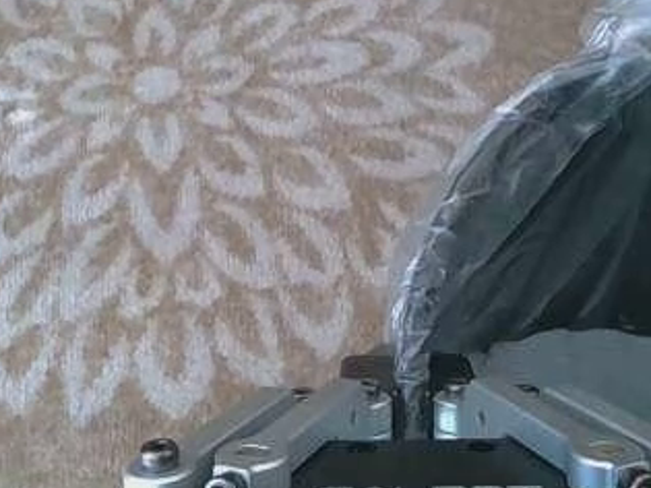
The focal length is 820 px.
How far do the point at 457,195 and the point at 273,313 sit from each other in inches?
11.25

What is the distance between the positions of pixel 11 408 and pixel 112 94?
210 millimetres

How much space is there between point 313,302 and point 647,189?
10.92 inches

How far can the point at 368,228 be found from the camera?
19.28 inches

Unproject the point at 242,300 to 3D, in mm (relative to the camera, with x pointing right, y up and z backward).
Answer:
(-46, -32, -470)

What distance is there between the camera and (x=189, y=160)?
20.21 inches

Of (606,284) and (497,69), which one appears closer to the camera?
(606,284)

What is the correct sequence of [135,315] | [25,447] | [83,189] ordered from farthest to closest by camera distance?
[83,189], [135,315], [25,447]

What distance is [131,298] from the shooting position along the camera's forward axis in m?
0.472

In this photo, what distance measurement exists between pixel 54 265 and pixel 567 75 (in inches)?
14.15

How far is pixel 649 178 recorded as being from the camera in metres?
0.210

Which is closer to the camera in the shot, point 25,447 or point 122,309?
point 25,447

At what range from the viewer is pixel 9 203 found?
1.645 ft

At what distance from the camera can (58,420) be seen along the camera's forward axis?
441 mm

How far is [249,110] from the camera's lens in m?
0.530

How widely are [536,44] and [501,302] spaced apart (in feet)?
1.282

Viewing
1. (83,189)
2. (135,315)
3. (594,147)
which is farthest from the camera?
(83,189)

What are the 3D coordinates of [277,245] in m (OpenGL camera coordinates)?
(-0.028, 0.000, -0.486)

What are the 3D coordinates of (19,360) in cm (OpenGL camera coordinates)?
(-16.6, -6.3, -45.6)

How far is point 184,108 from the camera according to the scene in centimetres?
53.2

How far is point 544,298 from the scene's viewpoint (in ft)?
0.704

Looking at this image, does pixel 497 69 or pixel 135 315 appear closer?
pixel 135 315

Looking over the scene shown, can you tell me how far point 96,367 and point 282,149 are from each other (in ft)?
0.561
